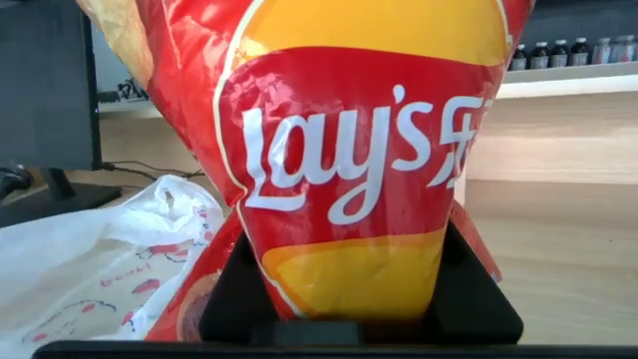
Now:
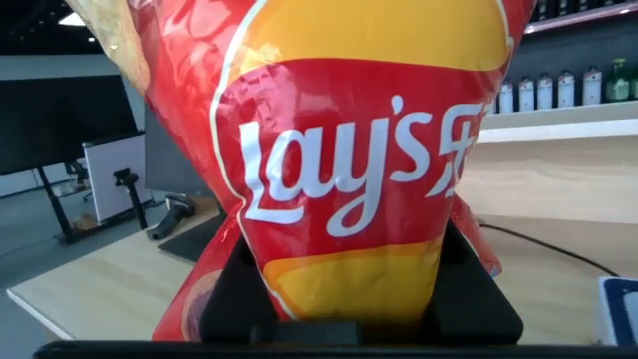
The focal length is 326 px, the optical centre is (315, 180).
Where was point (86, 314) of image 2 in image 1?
out of view
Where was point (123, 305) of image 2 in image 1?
out of view
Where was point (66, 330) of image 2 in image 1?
out of view
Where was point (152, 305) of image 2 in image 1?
out of view
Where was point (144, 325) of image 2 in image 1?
out of view
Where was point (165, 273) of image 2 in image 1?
out of view
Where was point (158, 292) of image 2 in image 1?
out of view
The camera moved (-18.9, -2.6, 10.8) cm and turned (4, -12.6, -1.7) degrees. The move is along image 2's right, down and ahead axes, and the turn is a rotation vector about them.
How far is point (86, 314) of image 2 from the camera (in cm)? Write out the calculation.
Same point in image 1: out of view, so can't triangulate
Depth ≈ 48.4 cm
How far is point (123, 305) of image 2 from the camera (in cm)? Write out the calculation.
Same point in image 1: out of view, so can't triangulate
Depth ≈ 48.5 cm
